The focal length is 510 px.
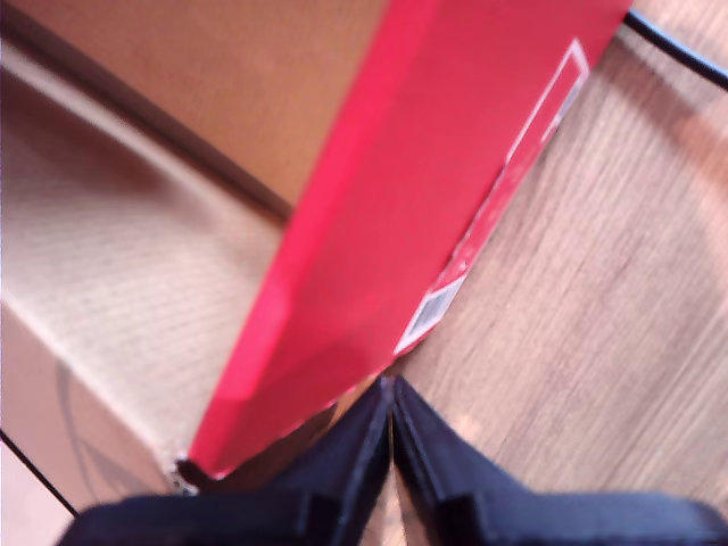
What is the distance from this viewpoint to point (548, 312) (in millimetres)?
172

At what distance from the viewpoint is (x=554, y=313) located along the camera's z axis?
17.2 centimetres

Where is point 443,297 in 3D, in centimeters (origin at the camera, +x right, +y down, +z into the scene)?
(2.1, 0.5, 16.7)

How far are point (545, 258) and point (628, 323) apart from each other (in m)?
0.032

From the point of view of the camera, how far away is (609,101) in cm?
16.0

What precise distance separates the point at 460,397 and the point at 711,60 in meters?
0.131

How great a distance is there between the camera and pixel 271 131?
210mm

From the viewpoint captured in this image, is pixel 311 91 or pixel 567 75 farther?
pixel 311 91

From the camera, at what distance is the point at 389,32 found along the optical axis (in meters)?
0.061

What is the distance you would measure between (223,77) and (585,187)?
0.153 metres

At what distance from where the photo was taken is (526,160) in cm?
15.6

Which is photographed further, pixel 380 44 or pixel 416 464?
pixel 416 464

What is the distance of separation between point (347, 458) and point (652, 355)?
4.54 inches

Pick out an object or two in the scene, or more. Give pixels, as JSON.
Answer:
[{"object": "red shoebox", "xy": [431, 193]}]

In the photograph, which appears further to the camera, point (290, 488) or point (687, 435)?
point (687, 435)

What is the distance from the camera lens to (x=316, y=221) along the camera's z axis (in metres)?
0.066

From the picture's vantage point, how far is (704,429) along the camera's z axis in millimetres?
156

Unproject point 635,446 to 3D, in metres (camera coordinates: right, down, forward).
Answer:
(0.082, 0.052, 0.164)
